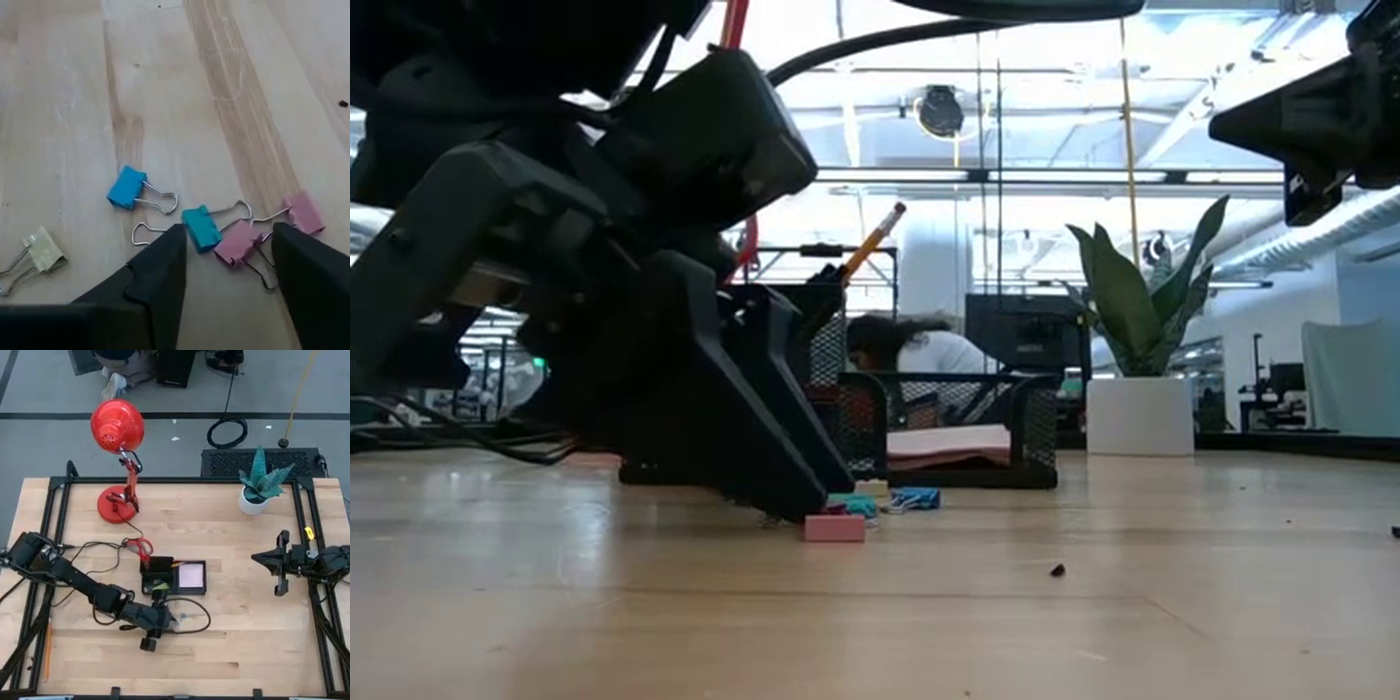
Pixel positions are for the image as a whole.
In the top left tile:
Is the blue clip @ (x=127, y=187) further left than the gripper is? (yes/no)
yes
